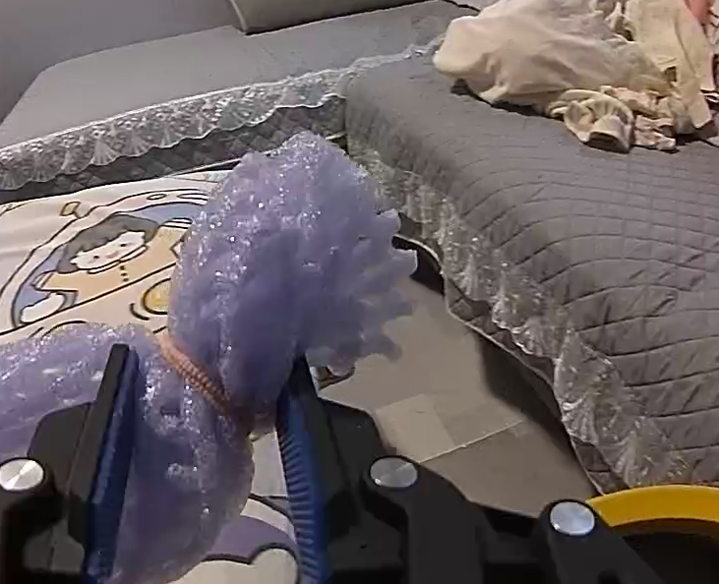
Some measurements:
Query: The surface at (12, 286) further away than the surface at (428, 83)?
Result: No.
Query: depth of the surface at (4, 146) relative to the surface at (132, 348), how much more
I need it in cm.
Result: 113.0 centimetres.
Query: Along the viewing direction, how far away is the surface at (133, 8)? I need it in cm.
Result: 195.1 centimetres.
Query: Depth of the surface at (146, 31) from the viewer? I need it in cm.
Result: 201.5 centimetres.
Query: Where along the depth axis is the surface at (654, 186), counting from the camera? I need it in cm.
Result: 75.2 centimetres.
